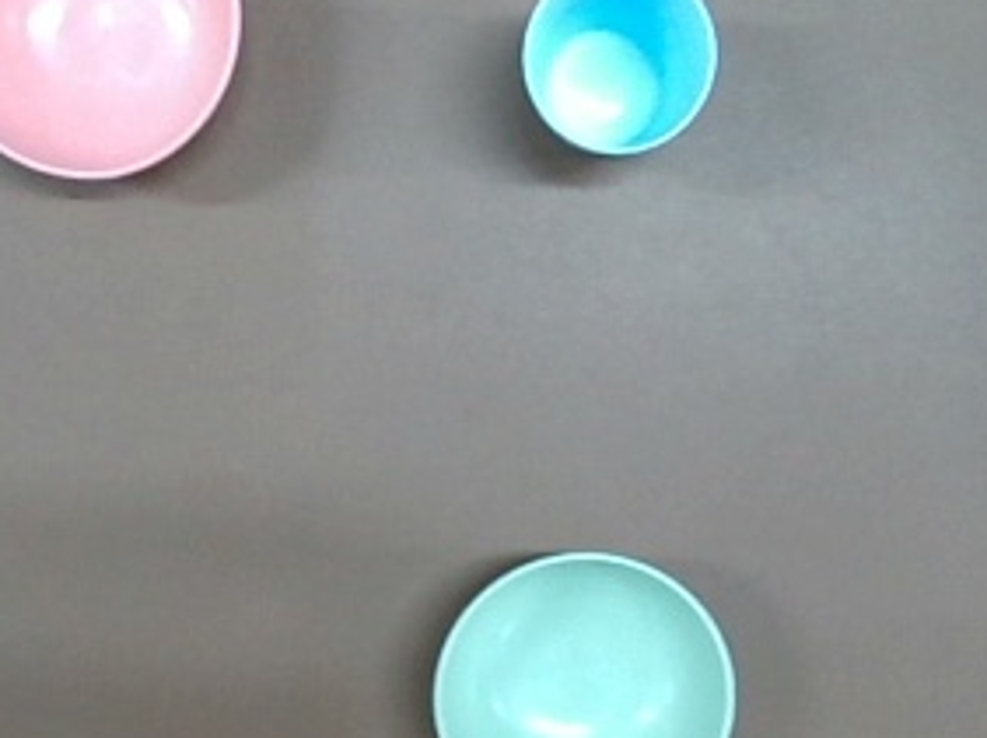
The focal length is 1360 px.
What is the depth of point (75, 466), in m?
0.65
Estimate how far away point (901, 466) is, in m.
0.64
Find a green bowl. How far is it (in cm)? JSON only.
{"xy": [586, 683], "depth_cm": 65.4}
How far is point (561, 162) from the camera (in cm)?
61.7
